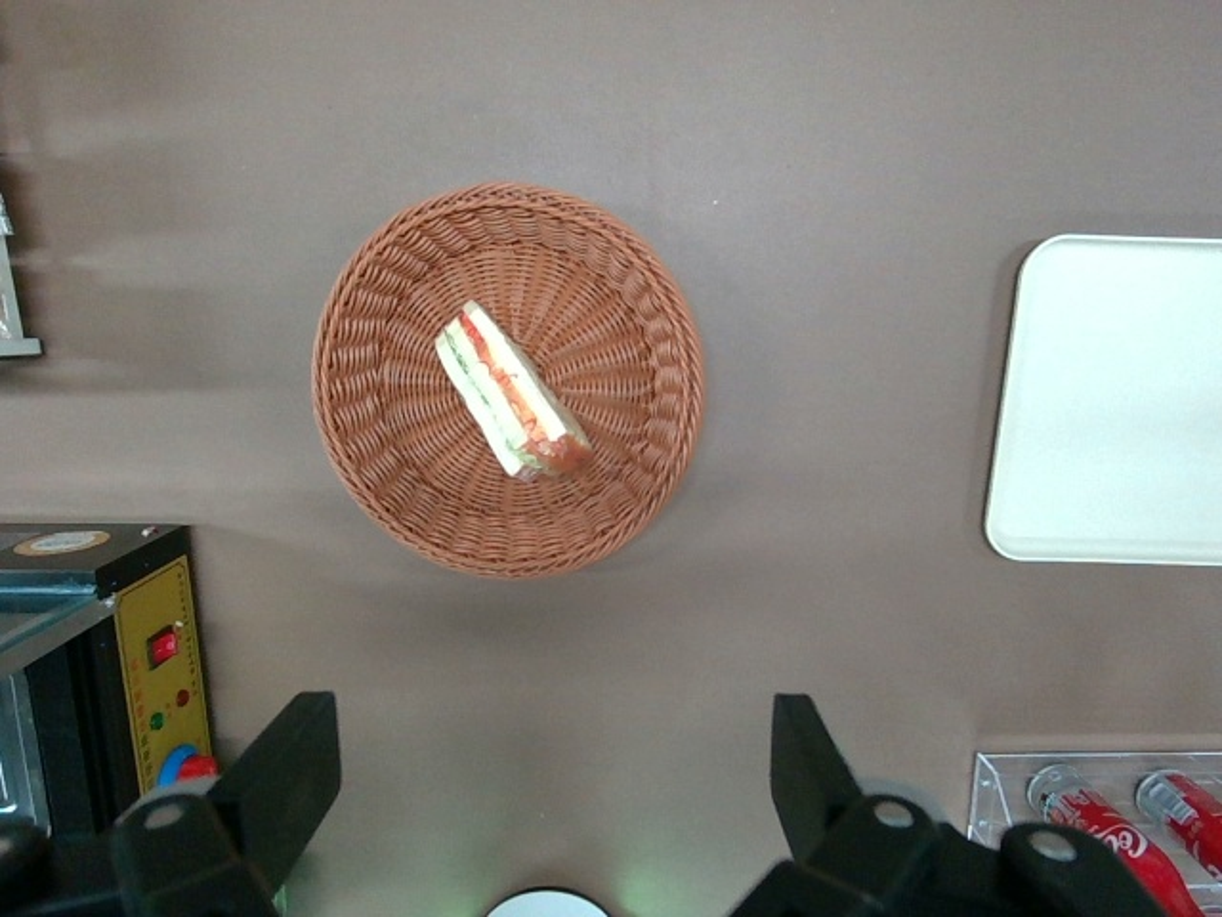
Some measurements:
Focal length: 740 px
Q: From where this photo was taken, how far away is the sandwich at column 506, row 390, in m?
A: about 0.511 metres
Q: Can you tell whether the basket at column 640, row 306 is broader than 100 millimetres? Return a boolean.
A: true
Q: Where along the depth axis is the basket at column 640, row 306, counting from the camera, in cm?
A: about 56.5 centimetres
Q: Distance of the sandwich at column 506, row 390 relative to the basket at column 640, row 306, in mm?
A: about 129 millimetres
